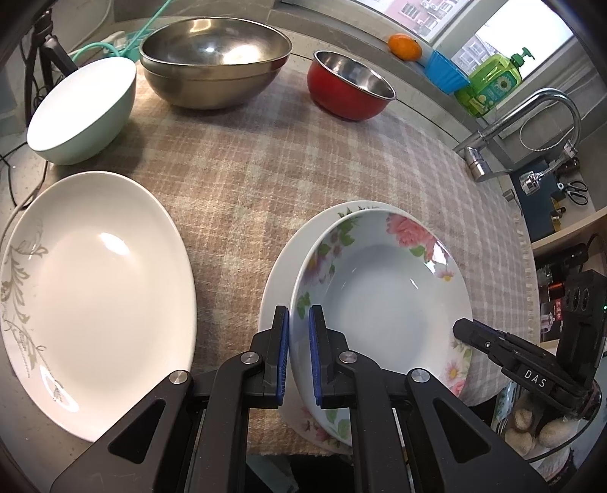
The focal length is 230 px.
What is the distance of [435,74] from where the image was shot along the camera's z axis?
331mm

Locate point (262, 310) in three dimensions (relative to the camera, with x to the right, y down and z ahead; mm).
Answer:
(-20, 32, 125)

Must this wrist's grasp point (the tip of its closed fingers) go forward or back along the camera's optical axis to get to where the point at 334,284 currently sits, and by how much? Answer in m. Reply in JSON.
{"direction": "forward", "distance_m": 0.025}

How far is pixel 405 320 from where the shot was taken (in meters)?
0.175

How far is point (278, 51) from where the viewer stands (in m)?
0.167

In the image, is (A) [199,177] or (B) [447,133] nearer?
(A) [199,177]

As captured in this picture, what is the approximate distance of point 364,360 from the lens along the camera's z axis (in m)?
0.075

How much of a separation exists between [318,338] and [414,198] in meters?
0.219

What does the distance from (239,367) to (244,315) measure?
8.0 centimetres

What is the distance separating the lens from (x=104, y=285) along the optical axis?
11.8 centimetres

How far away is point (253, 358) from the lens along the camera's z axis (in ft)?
0.252

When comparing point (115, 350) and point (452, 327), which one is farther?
point (452, 327)

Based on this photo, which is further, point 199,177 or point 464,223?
point 464,223

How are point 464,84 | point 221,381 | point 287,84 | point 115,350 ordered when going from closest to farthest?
point 221,381 < point 115,350 < point 287,84 < point 464,84

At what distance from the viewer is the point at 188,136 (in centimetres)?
17.1

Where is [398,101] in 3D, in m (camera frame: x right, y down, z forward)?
(0.217, -0.333, 0.404)

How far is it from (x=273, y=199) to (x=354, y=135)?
0.459 feet

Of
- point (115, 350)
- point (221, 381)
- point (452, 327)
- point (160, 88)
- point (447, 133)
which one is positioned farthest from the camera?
point (447, 133)

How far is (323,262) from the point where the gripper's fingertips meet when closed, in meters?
0.034

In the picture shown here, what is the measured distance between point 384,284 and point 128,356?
7.68 inches

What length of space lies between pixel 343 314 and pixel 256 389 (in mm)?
102

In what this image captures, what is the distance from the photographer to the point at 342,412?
0.112m

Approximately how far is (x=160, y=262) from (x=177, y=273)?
18 mm

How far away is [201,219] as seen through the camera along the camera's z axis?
0.158 m

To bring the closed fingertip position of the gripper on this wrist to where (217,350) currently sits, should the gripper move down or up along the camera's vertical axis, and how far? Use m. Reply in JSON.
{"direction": "down", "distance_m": 0.029}

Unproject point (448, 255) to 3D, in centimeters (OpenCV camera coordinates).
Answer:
(13.6, 0.3, 18.3)

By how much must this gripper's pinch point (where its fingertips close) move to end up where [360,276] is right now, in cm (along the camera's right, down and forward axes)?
(4.5, -1.7, 3.9)
